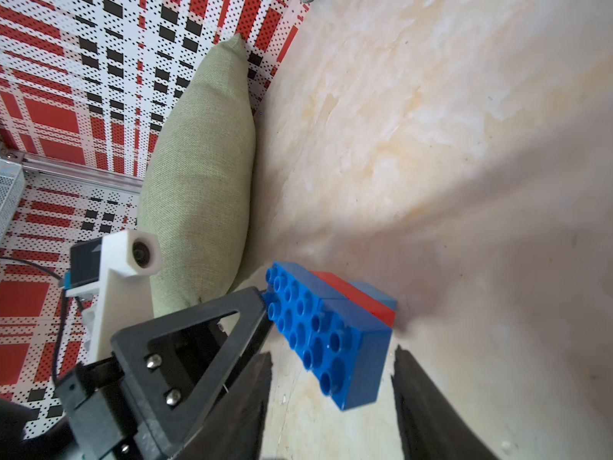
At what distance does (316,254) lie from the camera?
0.826 feet

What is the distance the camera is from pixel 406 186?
167 millimetres

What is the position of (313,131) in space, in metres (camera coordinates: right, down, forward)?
(0.010, -0.106, 0.297)

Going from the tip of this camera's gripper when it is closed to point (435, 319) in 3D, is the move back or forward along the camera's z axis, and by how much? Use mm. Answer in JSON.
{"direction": "forward", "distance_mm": 40}

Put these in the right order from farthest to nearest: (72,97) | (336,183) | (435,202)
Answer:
(72,97) → (336,183) → (435,202)

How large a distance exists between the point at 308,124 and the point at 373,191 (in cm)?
15.8

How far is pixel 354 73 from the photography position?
24.3cm

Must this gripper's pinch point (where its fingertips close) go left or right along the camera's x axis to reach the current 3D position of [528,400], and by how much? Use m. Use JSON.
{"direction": "right", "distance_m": 0.080}

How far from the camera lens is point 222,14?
0.419 metres

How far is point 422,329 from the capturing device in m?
0.142

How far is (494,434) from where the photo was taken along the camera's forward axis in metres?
0.105

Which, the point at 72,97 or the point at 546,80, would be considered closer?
the point at 546,80

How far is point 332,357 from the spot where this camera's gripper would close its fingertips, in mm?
16

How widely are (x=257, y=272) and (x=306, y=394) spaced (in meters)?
0.182

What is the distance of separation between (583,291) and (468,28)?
0.474 ft

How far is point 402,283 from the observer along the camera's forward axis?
15.8cm

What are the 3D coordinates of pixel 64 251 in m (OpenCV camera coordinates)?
(-0.560, 0.046, 0.653)

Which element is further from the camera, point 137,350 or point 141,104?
point 141,104

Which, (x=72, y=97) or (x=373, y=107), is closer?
(x=373, y=107)

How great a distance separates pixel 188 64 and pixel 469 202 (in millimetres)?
541

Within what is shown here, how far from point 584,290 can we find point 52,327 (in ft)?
2.757

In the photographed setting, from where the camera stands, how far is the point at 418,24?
0.586ft

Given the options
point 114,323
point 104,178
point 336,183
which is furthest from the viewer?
point 104,178

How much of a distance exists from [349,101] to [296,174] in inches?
4.13

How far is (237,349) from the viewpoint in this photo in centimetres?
15.6

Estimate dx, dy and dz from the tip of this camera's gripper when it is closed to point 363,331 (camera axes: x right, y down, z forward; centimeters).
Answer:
(1.4, -1.1, 0.8)

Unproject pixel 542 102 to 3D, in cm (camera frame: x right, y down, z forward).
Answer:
(10.7, -5.4, 10.6)
